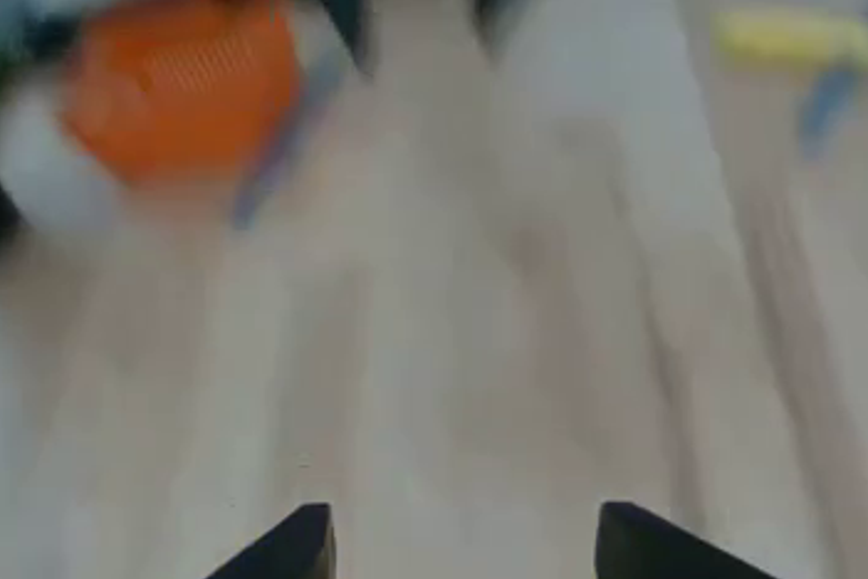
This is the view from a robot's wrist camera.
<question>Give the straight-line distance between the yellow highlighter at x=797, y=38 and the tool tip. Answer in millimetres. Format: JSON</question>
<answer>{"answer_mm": 439}</answer>
